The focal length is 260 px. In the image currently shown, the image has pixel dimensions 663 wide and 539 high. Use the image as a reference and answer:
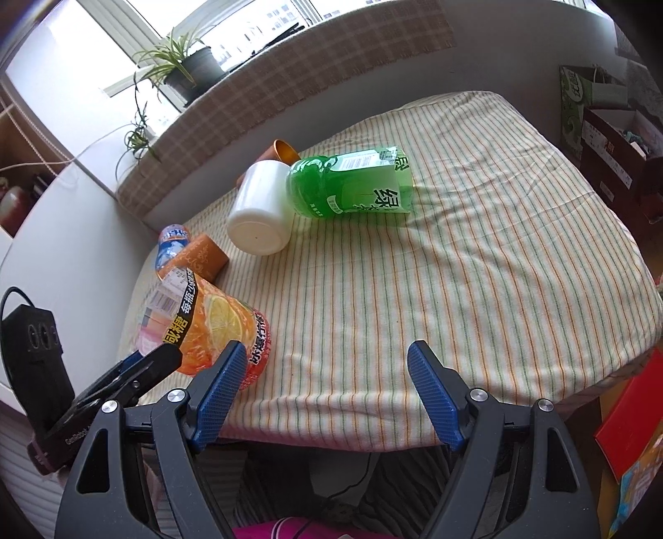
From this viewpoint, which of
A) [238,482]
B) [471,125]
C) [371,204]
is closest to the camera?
[371,204]

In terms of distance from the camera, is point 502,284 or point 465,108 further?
point 465,108

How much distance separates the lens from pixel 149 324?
178 mm

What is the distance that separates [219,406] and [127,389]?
0.08 meters

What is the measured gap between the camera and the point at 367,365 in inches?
6.77

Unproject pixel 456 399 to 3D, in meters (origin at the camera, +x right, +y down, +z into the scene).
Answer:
(0.043, 0.040, 0.069)

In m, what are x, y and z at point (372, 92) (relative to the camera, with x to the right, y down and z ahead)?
(0.088, -0.350, 0.391)

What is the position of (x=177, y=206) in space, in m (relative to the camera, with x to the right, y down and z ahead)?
(-0.416, -0.193, 0.605)

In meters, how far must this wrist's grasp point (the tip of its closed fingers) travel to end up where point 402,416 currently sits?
0.07

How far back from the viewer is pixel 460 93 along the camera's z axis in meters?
0.27

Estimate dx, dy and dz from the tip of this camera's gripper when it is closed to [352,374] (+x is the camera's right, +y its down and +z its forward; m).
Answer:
(0.017, 0.034, 0.045)

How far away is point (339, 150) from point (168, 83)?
0.51 meters

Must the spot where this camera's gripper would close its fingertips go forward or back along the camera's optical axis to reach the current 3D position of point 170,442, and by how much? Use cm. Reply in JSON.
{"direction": "back", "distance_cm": 8.1}

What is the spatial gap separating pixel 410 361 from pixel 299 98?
492mm

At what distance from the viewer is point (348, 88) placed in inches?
15.27

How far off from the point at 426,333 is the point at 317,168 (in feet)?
0.56

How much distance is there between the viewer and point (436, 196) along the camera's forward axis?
21.2 cm

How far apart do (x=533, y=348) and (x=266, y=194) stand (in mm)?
268

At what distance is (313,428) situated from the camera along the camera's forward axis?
163 millimetres

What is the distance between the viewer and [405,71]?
1.146 ft

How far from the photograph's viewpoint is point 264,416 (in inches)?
7.21

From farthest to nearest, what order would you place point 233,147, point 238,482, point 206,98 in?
1. point 233,147
2. point 206,98
3. point 238,482

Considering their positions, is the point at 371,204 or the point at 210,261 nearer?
the point at 371,204

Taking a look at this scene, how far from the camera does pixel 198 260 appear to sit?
0.28 m

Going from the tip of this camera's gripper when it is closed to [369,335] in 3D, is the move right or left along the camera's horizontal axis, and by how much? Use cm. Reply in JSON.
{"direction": "right", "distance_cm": 3.0}

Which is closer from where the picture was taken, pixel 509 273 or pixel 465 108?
pixel 509 273

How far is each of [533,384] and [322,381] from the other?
0.15m
